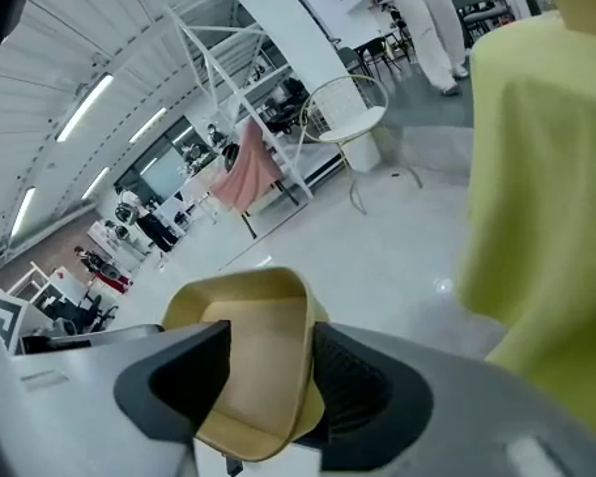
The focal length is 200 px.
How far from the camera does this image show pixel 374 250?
0.949 m

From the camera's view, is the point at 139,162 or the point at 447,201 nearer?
the point at 447,201

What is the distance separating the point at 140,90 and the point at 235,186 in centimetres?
361.5

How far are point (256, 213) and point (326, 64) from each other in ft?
5.146

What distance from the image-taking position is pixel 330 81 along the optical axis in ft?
3.505

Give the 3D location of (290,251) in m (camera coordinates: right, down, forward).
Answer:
(-0.047, 0.087, 1.313)

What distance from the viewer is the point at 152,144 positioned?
3.658 metres

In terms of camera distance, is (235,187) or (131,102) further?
(131,102)

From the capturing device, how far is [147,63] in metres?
1.974

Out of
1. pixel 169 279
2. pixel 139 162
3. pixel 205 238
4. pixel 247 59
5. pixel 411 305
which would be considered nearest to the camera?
pixel 411 305

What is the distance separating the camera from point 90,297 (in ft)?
8.084

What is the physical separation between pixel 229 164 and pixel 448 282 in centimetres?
168.3

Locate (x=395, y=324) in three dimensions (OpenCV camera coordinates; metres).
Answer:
(0.350, 0.306, 0.657)

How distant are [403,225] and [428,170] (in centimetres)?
46.5

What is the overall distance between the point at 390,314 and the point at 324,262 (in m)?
0.459

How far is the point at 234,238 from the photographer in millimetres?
2035

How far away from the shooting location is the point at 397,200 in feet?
3.555

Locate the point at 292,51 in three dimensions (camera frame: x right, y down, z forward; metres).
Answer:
(0.002, -1.272, 1.030)

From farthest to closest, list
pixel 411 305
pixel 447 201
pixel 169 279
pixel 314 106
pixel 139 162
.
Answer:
pixel 139 162 > pixel 169 279 > pixel 314 106 > pixel 447 201 > pixel 411 305

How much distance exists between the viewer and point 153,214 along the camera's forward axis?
3.212 meters

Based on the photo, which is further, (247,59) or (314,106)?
(247,59)

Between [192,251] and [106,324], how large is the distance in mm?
2287

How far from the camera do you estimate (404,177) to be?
1.184 meters
